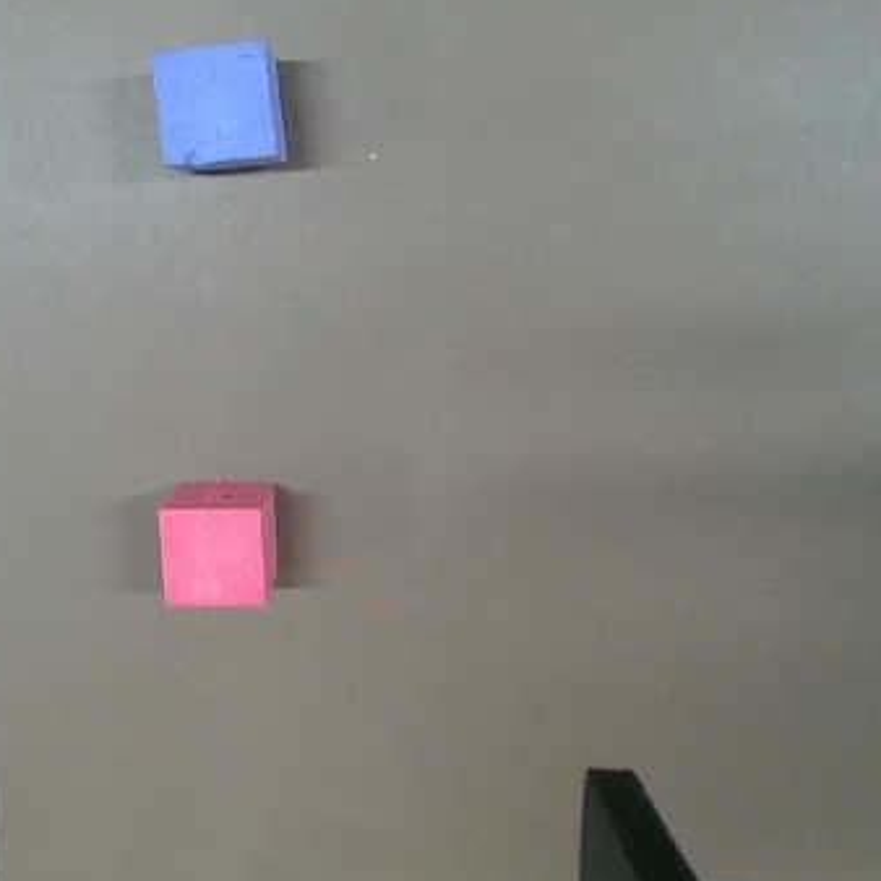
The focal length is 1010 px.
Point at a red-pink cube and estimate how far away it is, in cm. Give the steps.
Position in the image: (217, 522)
Endpoints: (162, 544), (274, 544)
Apparent size = 274 − 162 = 112 px
True size ≈ 6.5 cm
Depth = focal length × true size / apparent size = 1010 × 6.5 / 112 = 58.6 cm
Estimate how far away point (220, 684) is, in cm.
66.4
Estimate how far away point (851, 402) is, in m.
0.61
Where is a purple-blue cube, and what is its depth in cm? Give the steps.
Position in the image: (217, 92)
Endpoints: (212, 48), (226, 169)
Apparent size = √((226 − 212)² + (169 − 48)²) = 122 px
True size ≈ 6.2 cm
Depth = focal length × true size / apparent size = 1010 × 6.2 / 122 = 51.3 cm
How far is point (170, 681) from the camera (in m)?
0.67
